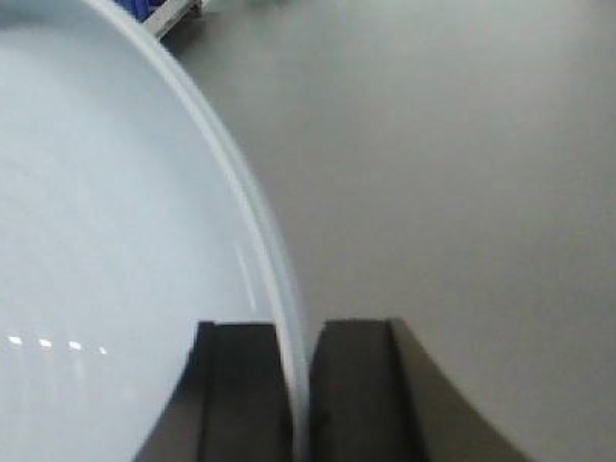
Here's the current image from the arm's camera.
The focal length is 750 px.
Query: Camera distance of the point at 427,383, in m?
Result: 0.098 metres
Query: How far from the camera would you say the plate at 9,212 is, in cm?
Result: 15.3 centimetres
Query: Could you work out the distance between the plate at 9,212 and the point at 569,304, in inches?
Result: 55.5 inches
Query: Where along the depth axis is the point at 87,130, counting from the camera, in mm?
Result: 149 millimetres
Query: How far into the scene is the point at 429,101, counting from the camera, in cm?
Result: 215.1 centimetres
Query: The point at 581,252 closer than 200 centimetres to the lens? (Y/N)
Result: Y
